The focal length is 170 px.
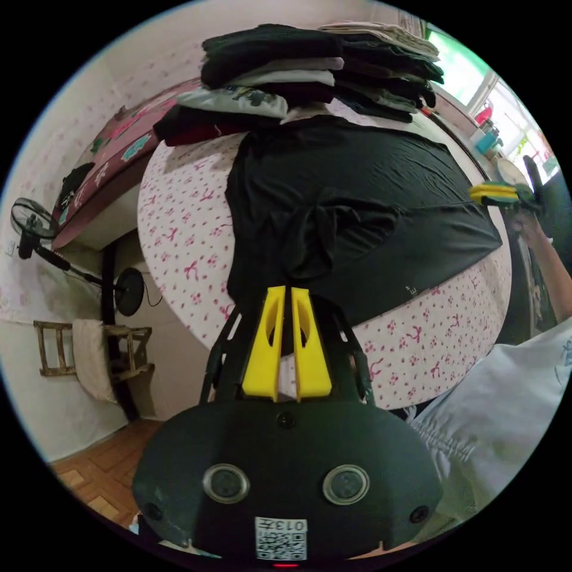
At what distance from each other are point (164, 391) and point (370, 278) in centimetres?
140.2

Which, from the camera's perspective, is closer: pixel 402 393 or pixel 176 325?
pixel 402 393

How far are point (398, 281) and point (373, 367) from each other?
0.131 m

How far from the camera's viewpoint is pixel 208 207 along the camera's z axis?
0.241m

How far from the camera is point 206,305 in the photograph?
215 millimetres

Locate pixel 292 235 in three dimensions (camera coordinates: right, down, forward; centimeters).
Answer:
(0.5, -7.5, 22.8)

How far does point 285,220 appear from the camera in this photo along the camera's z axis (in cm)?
23.2

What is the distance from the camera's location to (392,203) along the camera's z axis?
0.245 m

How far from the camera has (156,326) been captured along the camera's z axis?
3.048 ft

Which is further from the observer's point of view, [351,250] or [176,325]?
[176,325]

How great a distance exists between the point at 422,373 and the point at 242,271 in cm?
31.9

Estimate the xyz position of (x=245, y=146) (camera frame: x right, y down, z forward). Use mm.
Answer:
(-86, -286, 257)

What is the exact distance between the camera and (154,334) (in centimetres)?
92.0

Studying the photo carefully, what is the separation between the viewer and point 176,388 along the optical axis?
867 millimetres

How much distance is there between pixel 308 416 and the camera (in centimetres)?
4.6

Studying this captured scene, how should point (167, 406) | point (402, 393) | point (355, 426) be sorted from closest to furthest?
point (355, 426)
point (402, 393)
point (167, 406)

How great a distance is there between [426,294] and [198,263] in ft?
1.186

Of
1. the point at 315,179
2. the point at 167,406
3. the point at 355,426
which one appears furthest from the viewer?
the point at 167,406

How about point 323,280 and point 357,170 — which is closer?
point 323,280

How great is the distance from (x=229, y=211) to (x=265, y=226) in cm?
6.9

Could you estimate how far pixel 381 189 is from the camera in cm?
25.0

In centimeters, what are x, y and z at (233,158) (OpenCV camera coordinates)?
(-11.0, -25.9, 26.2)

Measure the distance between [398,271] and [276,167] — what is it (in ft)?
0.879
